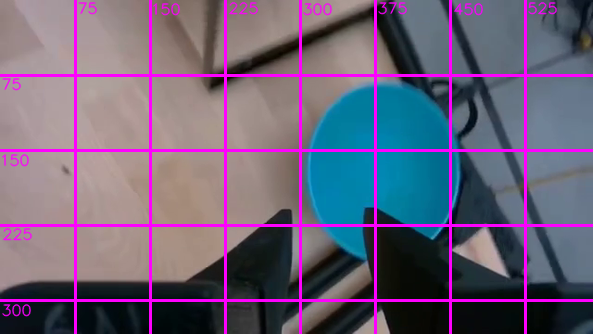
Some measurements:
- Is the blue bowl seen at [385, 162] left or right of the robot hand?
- right
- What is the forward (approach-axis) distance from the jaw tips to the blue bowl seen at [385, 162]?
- 183 millimetres
